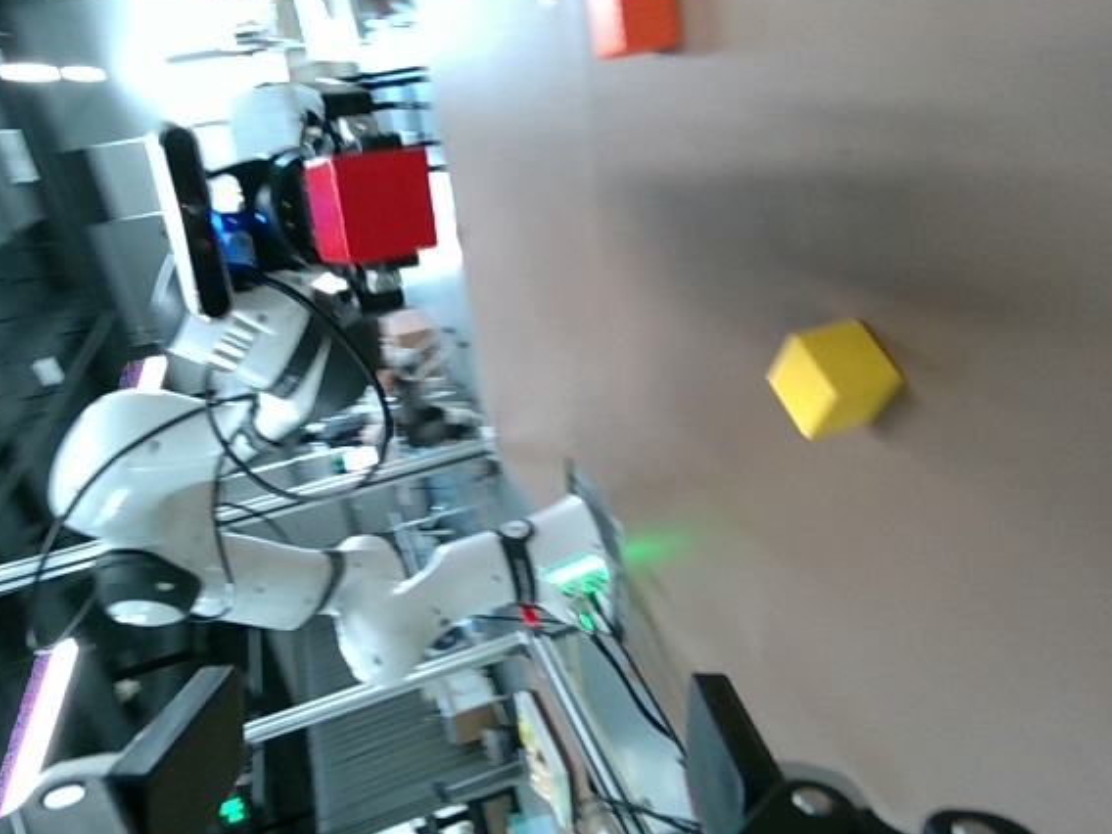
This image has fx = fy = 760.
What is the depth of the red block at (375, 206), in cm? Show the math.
Physical size ≈ 6.9 cm
Endpoints: (312, 215), (430, 199)
Apparent size = √((430 - 312)² + (215 - 199)²) = 119 px
Depth = focal length · physical size / apparent size = 760 · 6.9 / 119 = 44.1 cm
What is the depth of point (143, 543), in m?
0.746
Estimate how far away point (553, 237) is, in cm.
98.7
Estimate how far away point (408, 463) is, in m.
1.751
